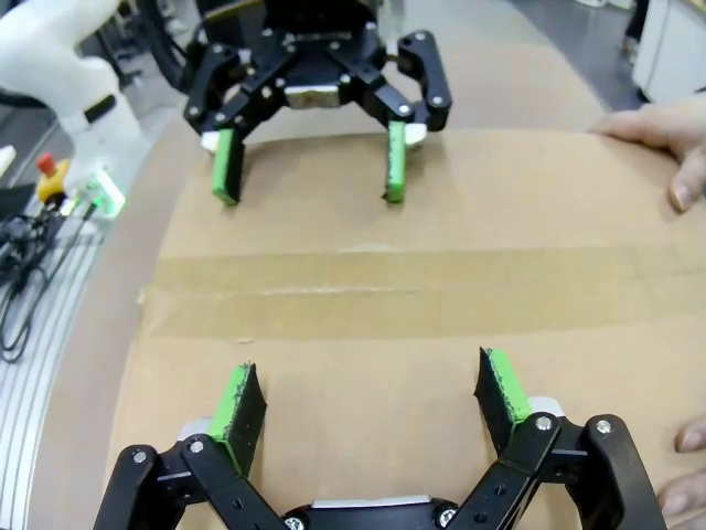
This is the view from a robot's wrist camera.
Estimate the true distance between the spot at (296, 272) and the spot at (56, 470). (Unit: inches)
10.5in.
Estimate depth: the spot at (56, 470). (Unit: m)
0.232m.
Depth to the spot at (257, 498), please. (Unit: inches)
3.0in.
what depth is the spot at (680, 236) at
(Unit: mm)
184mm.
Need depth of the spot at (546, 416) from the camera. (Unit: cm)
9.2cm.
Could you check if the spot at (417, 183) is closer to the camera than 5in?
Nope.
